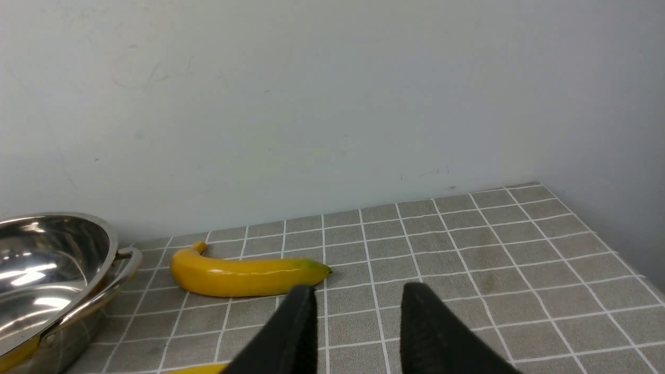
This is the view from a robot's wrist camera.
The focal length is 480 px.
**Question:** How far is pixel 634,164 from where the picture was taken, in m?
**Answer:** 0.650

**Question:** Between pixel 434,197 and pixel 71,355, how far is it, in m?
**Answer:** 0.454

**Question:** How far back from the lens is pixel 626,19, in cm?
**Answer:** 55.5

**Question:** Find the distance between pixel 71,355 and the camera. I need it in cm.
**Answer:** 44.3

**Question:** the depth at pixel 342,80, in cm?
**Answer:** 56.5

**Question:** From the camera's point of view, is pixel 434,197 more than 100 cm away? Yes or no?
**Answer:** No

